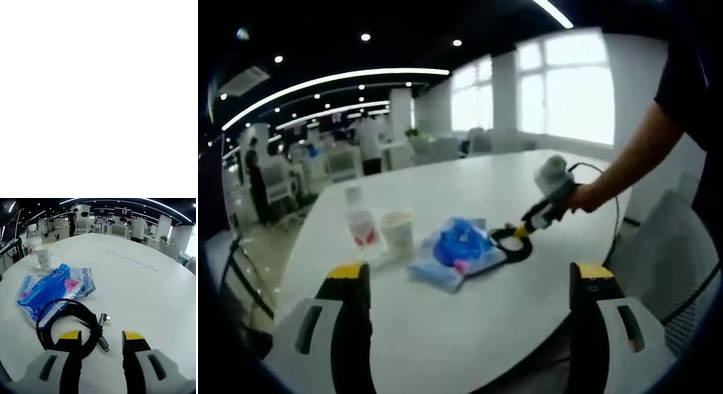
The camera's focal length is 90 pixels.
Question: Judging from the image, how far is the point at [53, 301] from the point at [66, 353]?
A. 11 cm
B. 5 cm
Answer: A

Question: Judging from the image, how far is the point at [83, 229] from the point at [124, 222]?
A. 128 cm
B. 227 cm
Answer: A

Question: Judging from the image, how far is the point at [65, 253] from the point at [76, 283]?
A. 42 cm
B. 18 cm
C. 28 cm
Answer: C

Question: which is deeper the point at [83, 229] or the point at [124, 222]
A. the point at [83, 229]
B. the point at [124, 222]
Answer: A

Question: which is deeper the point at [163, 255] or the point at [65, 253]
A. the point at [163, 255]
B. the point at [65, 253]
Answer: A

Question: From this vantage point, how far off is the point at [66, 353]?
A. 6 cm
B. 10 cm
Answer: A

Question: Give me the range from the camera to the point at [76, 283].
A. 30 cm
B. 18 cm
C. 11 cm
Answer: B

Question: What distance is the point at [53, 301] from the camera at?
A. 47 cm
B. 85 cm
C. 26 cm
D. 14 cm
Answer: D

